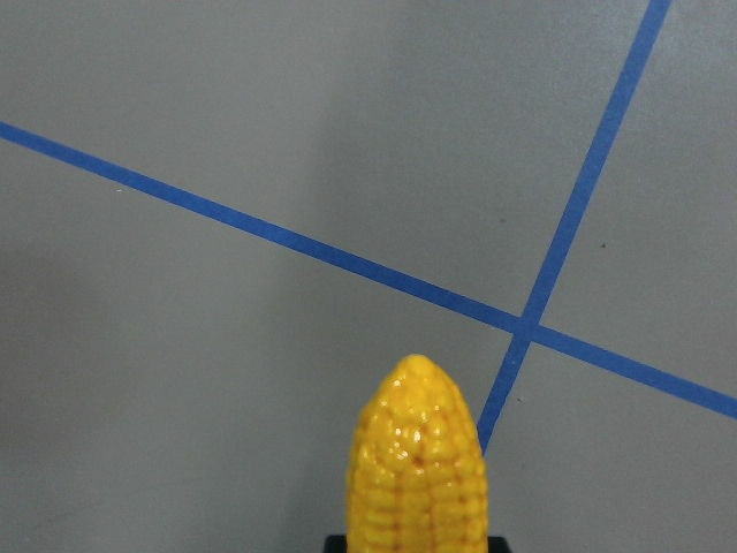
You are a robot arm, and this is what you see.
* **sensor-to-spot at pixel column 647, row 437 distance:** 0.29 m.
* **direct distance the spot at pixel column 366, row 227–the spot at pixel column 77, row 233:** 0.19 m.
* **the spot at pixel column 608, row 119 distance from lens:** 0.28 m.
